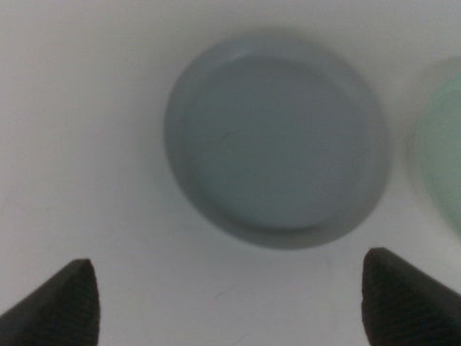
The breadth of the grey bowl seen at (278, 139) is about 7.2 in.
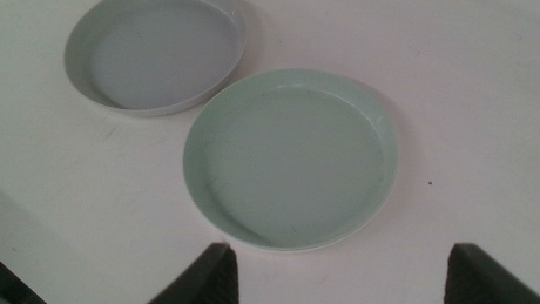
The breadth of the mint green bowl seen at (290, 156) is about 7.1 in.
